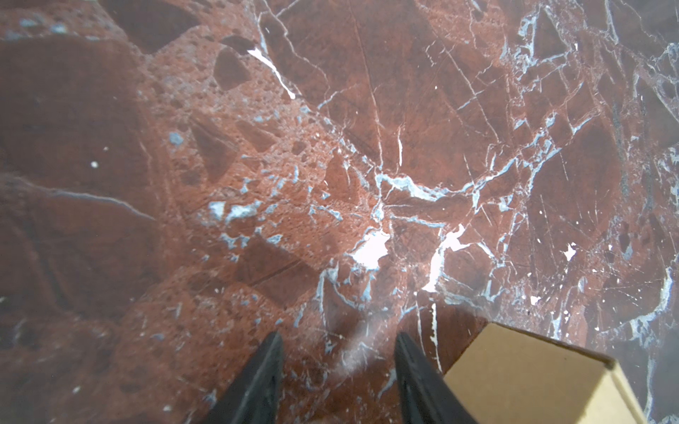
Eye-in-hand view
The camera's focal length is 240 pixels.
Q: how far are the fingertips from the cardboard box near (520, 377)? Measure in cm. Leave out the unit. 7.8
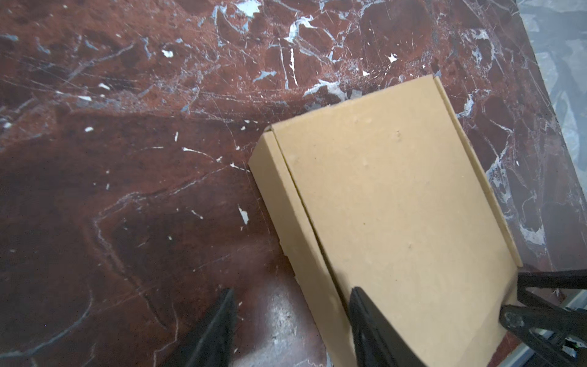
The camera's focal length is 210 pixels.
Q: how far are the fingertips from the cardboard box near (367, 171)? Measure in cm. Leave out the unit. 7.5
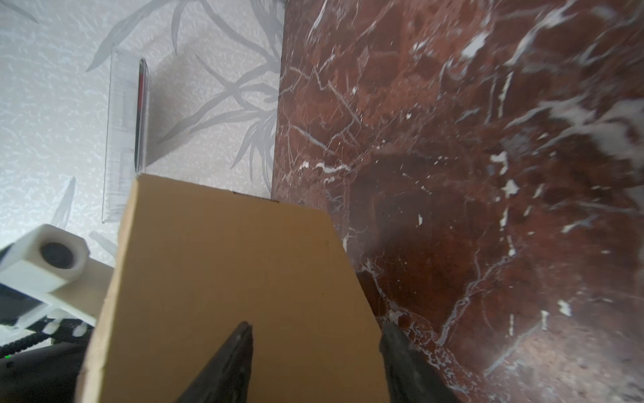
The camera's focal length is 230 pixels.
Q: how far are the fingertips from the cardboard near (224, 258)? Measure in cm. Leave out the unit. 7.7
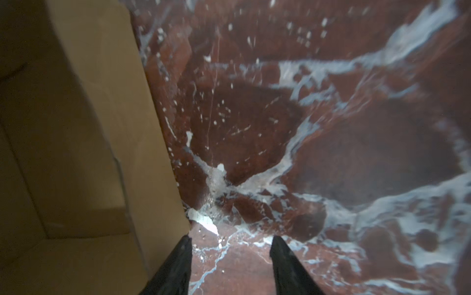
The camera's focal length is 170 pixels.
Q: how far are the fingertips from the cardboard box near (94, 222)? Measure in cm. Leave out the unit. 12.8
